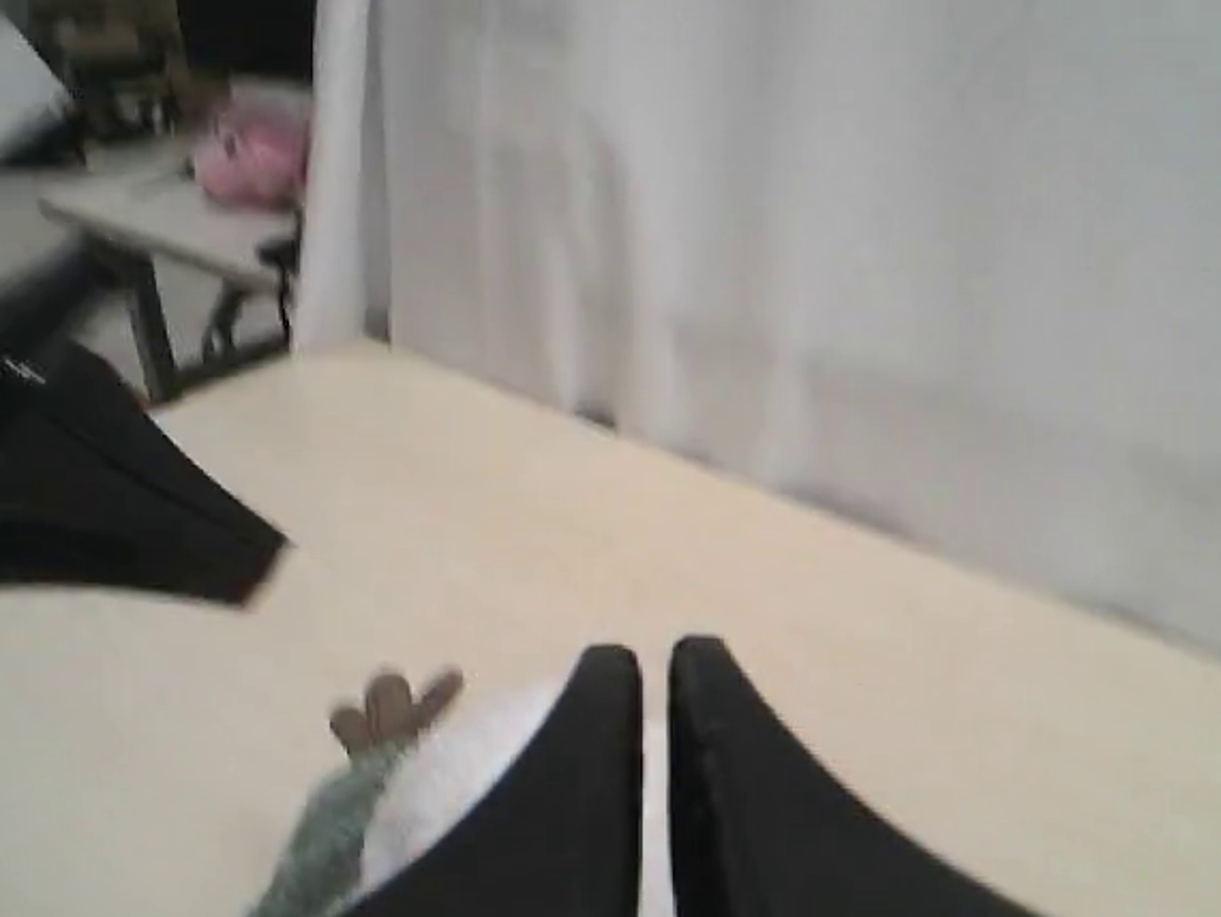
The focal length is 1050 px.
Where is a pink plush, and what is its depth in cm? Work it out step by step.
Pixel: (251, 155)
Edge pixels: (246, 203), (254, 105)
Size in the image = sqrt((254 - 246)**2 + (203 - 105)**2) = 98 px
True size ~ 10.4 cm
Distance from the camera = focal length * true size / size in the image = 1050 * 10.4 / 98 = 111.4 cm
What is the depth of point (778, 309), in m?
0.698
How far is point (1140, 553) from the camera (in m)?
0.645
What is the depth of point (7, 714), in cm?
54.5
